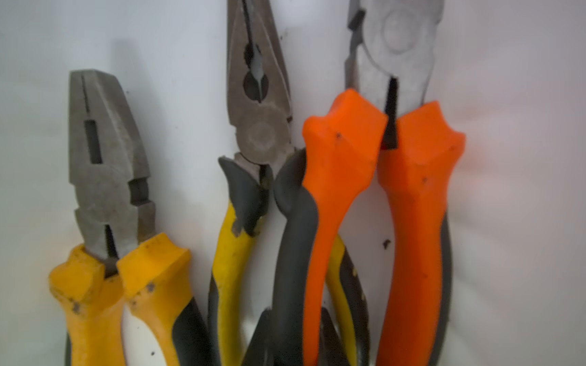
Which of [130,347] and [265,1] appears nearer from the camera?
[265,1]

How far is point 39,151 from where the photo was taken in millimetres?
89

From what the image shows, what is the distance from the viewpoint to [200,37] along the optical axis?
0.085 m

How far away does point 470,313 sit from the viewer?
9.2cm

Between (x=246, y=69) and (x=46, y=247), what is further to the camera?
(x=46, y=247)

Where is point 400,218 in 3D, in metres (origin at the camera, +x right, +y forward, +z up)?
(0.033, 0.070, -0.010)

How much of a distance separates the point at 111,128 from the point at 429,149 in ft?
0.330

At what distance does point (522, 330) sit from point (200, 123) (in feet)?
0.490

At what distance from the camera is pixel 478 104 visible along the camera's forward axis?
0.082m

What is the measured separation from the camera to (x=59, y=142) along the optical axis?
0.295ft

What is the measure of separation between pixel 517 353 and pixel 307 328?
0.097 m

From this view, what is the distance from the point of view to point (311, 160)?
0.201 feet

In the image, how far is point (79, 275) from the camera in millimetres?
81

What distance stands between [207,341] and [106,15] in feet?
0.404

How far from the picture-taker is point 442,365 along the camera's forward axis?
95 millimetres

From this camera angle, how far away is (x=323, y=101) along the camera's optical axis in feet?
0.279

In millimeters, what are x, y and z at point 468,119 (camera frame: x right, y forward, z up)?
(62, 83, 21)

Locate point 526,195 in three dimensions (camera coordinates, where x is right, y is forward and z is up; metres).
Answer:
(0.086, 0.085, -0.004)

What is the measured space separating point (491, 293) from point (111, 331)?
0.155m

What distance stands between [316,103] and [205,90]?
1.66 inches

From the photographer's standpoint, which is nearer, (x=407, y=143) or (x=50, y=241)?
(x=407, y=143)
